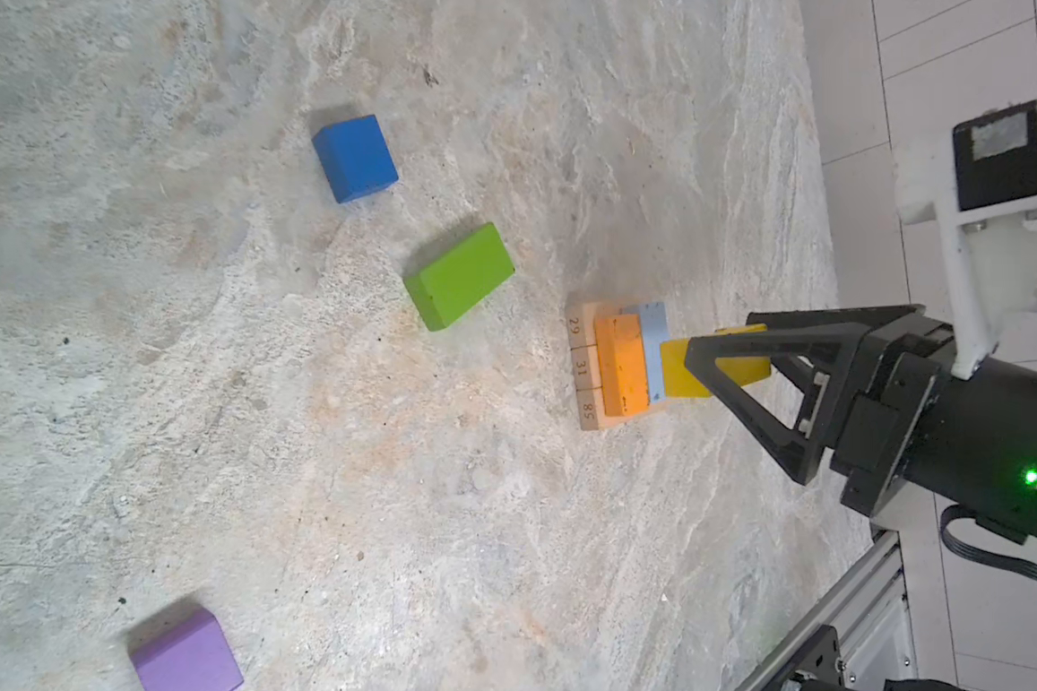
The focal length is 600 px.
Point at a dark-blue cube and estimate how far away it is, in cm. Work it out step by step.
Position in the image: (352, 151)
Edge pixels: (324, 170), (386, 146)
Span in pixels = √((386 − 324)² + (170 − 146)²) = 66 px
Real span ≈ 3.1 cm
Distance from the camera = focal length × real span / span in pixels = 600 × 3.1 / 66 = 28.2 cm
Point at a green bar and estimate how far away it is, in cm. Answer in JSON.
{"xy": [471, 270], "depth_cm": 31.9}
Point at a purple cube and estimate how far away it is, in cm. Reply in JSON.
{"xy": [185, 666], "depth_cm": 22.2}
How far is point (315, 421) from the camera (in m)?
0.275
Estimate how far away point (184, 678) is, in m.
0.222
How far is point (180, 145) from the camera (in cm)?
24.5
